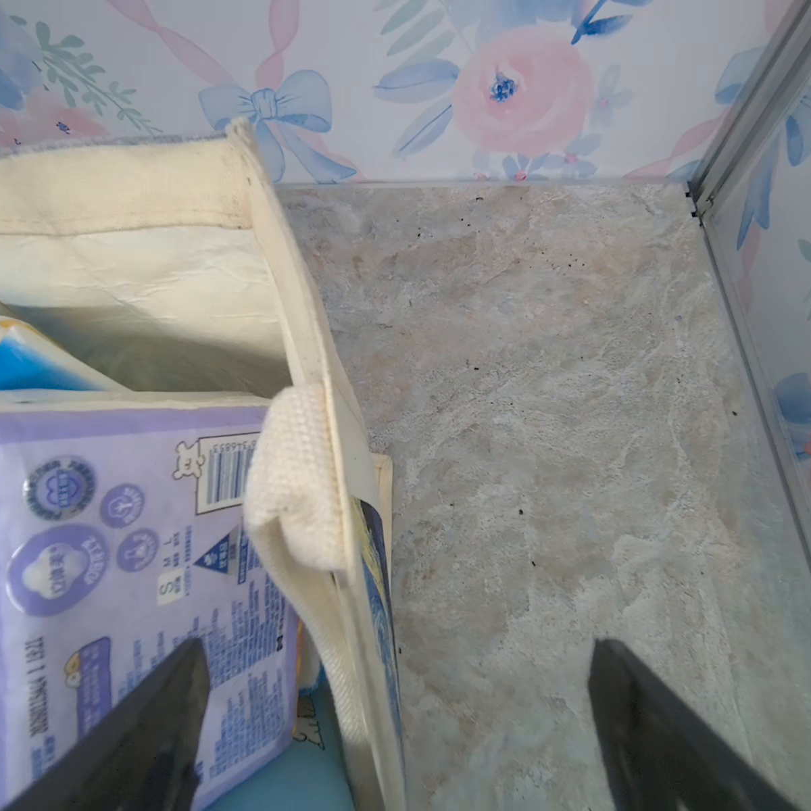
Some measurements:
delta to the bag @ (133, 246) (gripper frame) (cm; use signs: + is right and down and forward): (-10.5, -6.2, 11.4)
